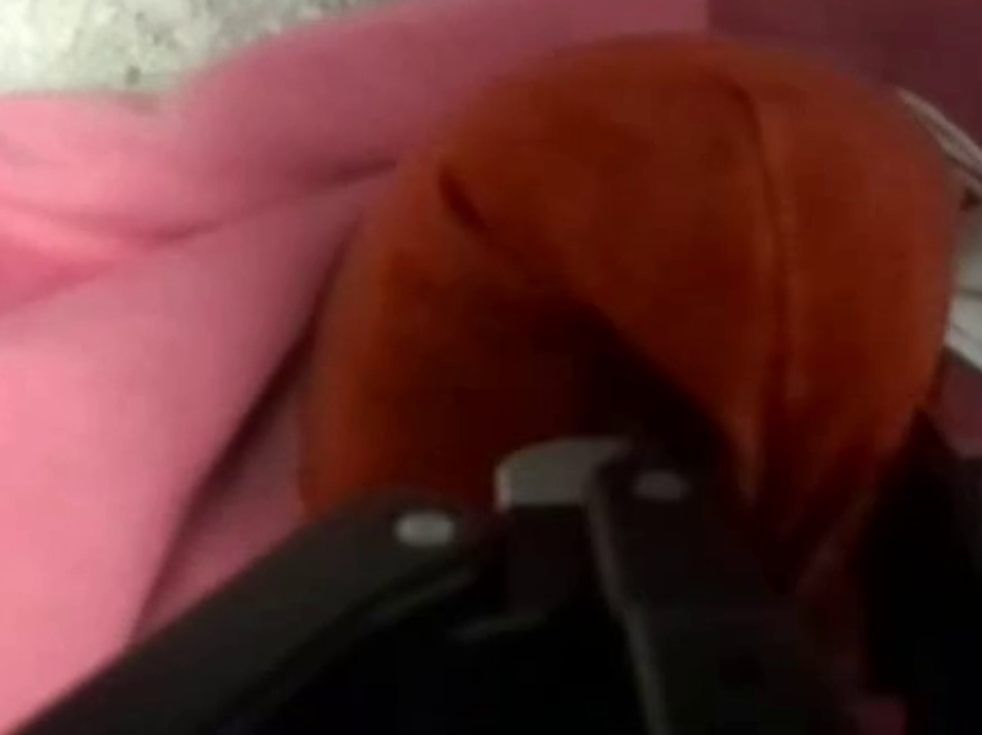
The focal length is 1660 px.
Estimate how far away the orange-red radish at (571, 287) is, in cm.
15.8
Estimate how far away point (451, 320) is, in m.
0.157
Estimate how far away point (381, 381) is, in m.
0.160
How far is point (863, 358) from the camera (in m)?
0.144
